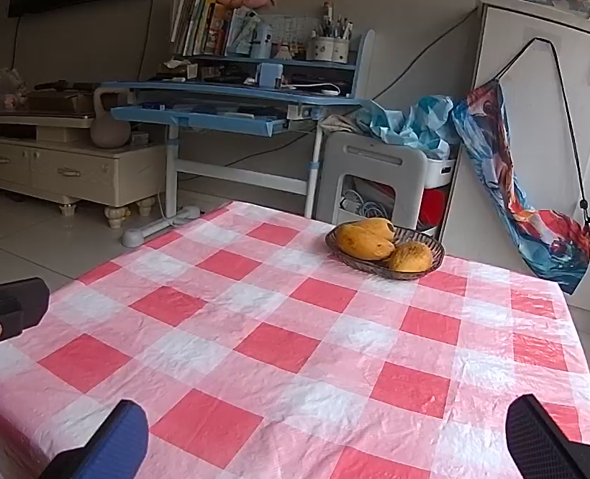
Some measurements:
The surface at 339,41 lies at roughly 4.6 feet from the camera.
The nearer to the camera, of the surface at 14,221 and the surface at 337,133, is the surface at 337,133.
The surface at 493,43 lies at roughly 3.7 feet from the camera.
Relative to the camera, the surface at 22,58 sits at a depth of 6.9 feet.
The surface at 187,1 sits 4.8 feet from the camera.
